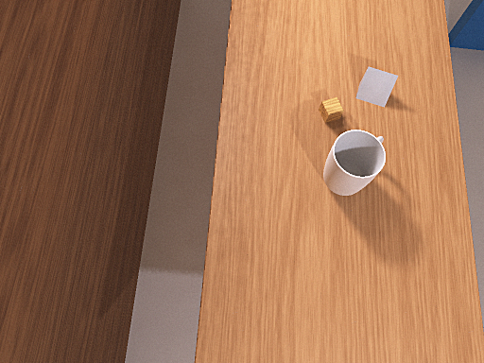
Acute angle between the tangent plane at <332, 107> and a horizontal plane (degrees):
1
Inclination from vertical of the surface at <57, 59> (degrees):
0
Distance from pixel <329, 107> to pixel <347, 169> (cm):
13
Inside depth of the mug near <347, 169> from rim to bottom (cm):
11
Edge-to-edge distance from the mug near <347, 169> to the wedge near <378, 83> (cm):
13
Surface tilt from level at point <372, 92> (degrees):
56
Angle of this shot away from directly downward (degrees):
23
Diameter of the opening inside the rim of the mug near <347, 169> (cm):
9
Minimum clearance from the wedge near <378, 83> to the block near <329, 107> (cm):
5
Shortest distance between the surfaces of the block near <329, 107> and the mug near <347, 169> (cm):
8
